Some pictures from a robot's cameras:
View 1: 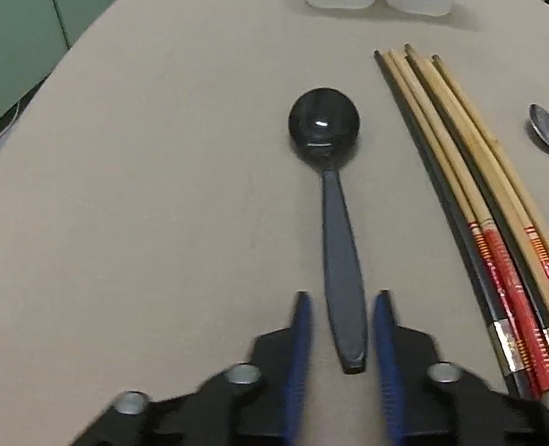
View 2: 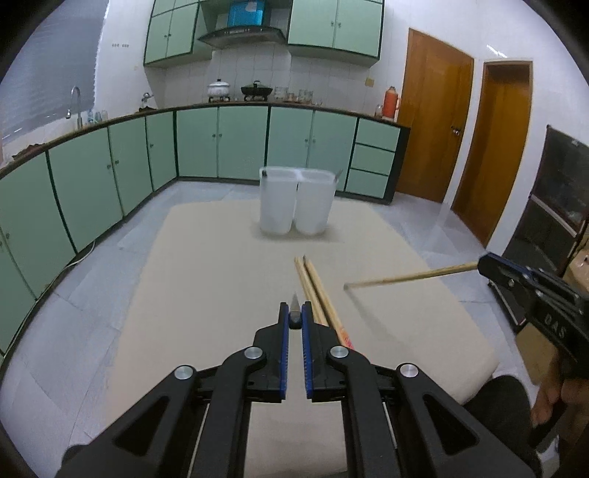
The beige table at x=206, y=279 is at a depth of 13.5in.
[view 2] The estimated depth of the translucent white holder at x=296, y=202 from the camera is 17.2in.
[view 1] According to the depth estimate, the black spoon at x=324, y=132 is 6.6in from the camera.
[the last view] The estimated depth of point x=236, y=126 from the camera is 67.3in.
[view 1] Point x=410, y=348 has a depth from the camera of 3.6in.
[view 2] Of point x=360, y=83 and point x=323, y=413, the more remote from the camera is point x=360, y=83.
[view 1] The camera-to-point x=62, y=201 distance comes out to 6.9in.
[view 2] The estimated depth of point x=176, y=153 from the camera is 74.3in.
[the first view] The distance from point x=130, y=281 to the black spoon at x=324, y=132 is 4.2in.
